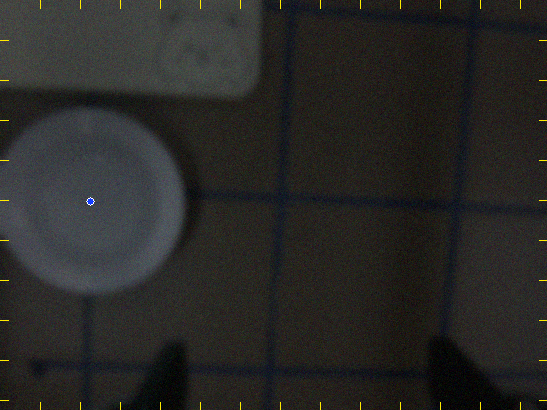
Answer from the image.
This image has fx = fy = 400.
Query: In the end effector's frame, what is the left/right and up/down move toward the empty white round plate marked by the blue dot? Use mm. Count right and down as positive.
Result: (-246, -32)
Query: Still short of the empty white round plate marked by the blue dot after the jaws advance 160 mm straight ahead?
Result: Yes
